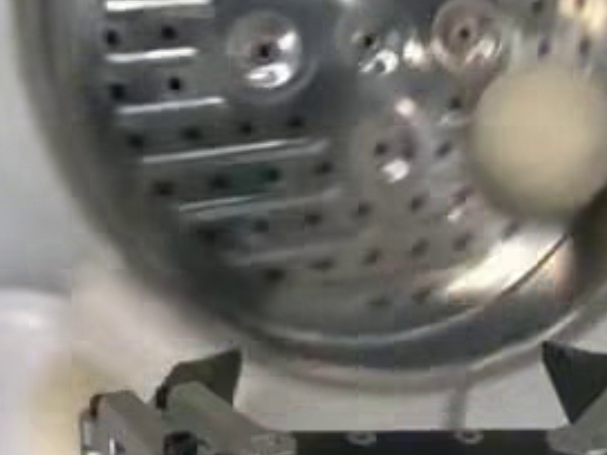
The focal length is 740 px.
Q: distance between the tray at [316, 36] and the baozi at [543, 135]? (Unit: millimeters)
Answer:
around 117 mm
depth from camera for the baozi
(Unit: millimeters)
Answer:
around 346 mm
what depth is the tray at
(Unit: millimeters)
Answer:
around 352 mm
